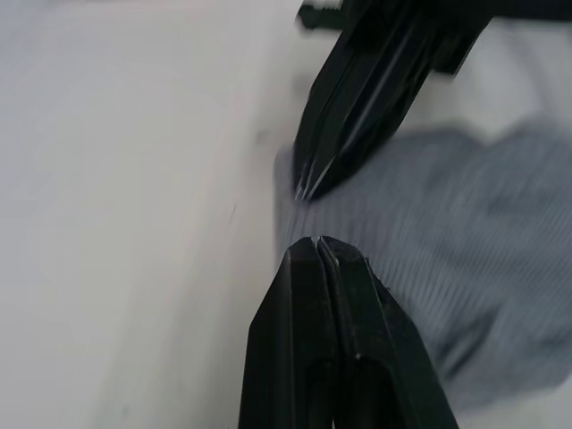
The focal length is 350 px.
Q1. Ranking the spot at (151, 352) and the spot at (526, 135) by distance from the camera, which comes out farther?
A1. the spot at (526, 135)

Q2. Between the spot at (127, 372) and the spot at (188, 251), how much farther out is the latter?
A2. 2.4 centimetres

Q3. Range to the spot at (355, 172)?
A3. 11.4 centimetres

Q4. what's the real distance the spot at (127, 372) to the spot at (222, 277)
A4. 4.1 centimetres

